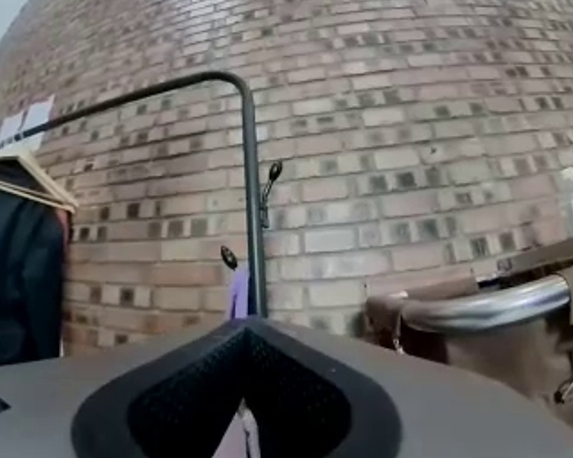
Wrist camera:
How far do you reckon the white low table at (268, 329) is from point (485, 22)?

I'd need a view that shows the white low table, and this one doesn't.

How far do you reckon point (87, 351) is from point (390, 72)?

I get 118.7 cm.

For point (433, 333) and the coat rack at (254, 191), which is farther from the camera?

The coat rack at (254, 191) is the more distant one.

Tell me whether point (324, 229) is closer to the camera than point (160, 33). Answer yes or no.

Yes.

